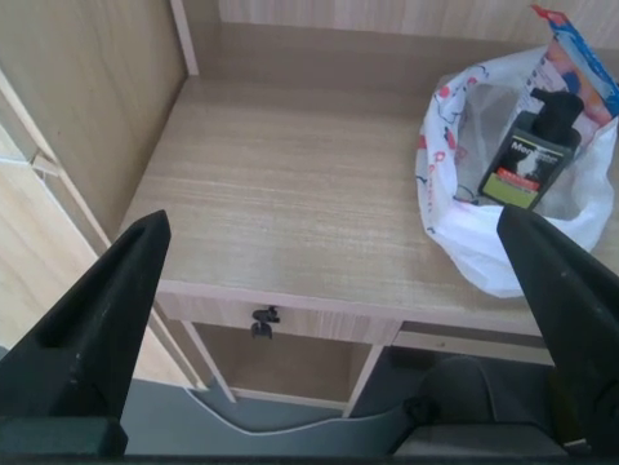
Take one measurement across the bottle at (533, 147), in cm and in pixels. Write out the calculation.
True span ≈ 6.3 cm
Opposite edges: (507, 133), (566, 164)
Span in the image = √((566 − 507)² + (164 − 133)²) = 67 px
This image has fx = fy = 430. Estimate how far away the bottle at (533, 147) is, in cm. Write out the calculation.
Distance from the camera = focal length × true span / span in the image = 430 × 6.3 / 67 = 40.4 cm
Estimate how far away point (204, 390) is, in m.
1.063
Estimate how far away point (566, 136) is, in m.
0.408
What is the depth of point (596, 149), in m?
0.488
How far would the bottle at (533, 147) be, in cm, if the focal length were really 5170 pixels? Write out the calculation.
Distance from the camera = focal length × true span / span in the image = 5170 × 6.3 / 67 = 486.1 cm
